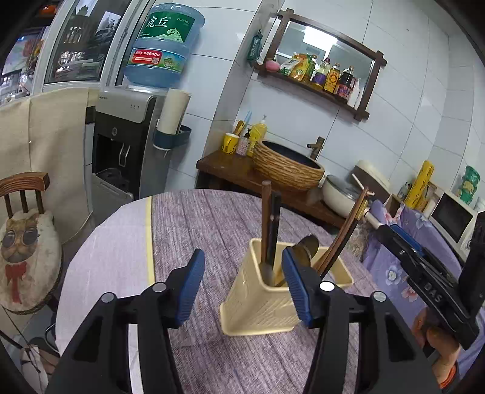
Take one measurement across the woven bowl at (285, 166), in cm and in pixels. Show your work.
Physical size ≈ 34.2 cm
Edge pixels: (253, 151), (319, 182)
Apparent size = √((319 - 253)² + (182 - 151)²) = 73 px
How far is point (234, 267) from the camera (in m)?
0.364
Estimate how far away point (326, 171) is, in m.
1.147
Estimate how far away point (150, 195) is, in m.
0.830
